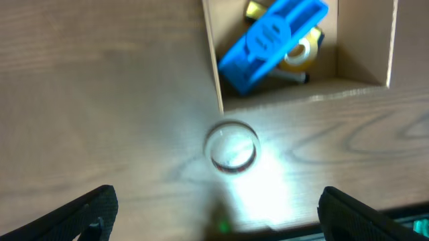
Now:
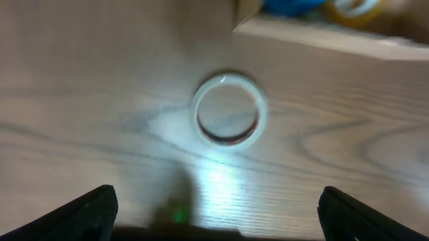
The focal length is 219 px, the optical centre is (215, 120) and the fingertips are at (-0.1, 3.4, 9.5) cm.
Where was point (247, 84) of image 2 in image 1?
[239, 129]
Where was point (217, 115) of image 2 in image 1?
[226, 153]
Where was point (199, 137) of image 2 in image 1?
[218, 172]
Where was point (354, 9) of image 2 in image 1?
[300, 56]
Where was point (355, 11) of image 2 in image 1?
[301, 58]
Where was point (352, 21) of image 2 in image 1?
[301, 66]
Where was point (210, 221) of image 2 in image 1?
[247, 225]
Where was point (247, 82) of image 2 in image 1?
[239, 127]
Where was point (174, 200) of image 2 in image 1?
[216, 217]
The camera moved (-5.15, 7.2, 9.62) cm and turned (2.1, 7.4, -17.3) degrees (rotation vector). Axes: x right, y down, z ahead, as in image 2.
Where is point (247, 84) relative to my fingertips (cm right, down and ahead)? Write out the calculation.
Match in image 1: (239, 129)
Lens distortion: small
Corrected for the turn = (239, 129) rotated by (-2.1, -7.4, 17.3) degrees = (206, 139)
Disparity in y = 139 - 84 = 55 px
Pixels from centre = 139 - 120 = 19 px
Depth = (focal length * move down - pixels from centre * move ahead) / disparity = (219 * 7.2 - 19 * 9.62) / 55 = (1576.8 - 182.78) / 55 = 1394.02 / 55 = 25.3 cm
Right of the camera = (x - centre x) * depth / focal length = (247 - 215) * 25.3 / 219 = 3.7 cm
Down from the camera = (y - centre y) * depth / focal length = (84 - 120) * 25.3 / 219 = -4.2 cm
From the fingertips = (right, down, depth) - fingertips = (3.7, -4.2, 25.3) - (-0.1, 3.4, 9.5) = (3.8, -7.6, 15.8) cm
If I closed now, would that point be between the fingertips? no
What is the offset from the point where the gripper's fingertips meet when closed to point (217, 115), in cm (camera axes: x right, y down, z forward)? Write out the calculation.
Match in image 1: (226, 153)
Lens distortion: small
Corrected for the turn = (226, 153) rotated by (-2.1, -7.4, 17.3) degrees = (186, 159)
Disparity in y = 159 - 115 = 44 px
Pixels from centre = 159 - 120 = 39 px
Depth = (focal length * move down - pixels from centre * move ahead) / disparity = (219 * 7.2 - 39 * 9.62) / 44 = (1576.8 - 375.18) / 44 = 1201.62 / 44 = 27.3 cm
Right of the camera = (x - centre x) * depth / focal length = (217 - 215) * 27.3 / 219 = 0.2 cm
Down from the camera = (y - centre y) * depth / focal length = (115 - 120) * 27.3 / 219 = -0.6 cm
From the fingertips = (right, down, depth) - fingertips = (0.2, -0.6, 27.3) - (-0.1, 3.4, 9.5) = (0.3, -4.0, 17.8) cm
If I closed now, would that point be between the fingertips? no
